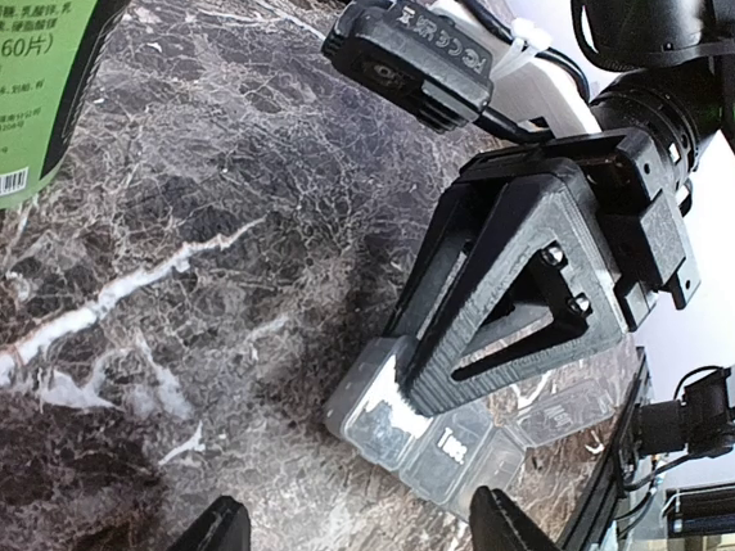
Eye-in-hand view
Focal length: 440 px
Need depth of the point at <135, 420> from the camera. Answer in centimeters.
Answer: 10.3cm
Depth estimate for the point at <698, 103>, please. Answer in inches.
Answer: 5.7in
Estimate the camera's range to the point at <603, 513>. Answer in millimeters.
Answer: 333mm
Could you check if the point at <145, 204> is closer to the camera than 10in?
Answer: yes
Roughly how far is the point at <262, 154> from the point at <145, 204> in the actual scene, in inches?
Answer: 2.1in
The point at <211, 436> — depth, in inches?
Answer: 4.6in
